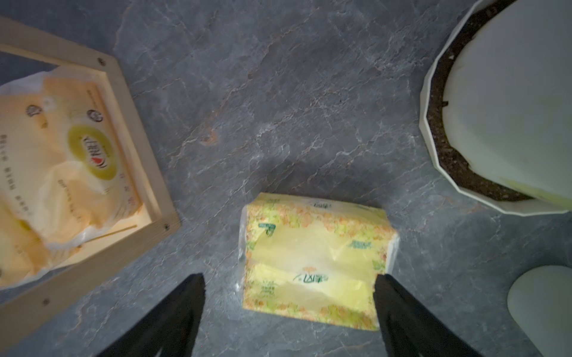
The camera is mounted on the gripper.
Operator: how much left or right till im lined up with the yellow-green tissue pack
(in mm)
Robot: right 21 mm
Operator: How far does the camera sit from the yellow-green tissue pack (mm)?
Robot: 164 mm
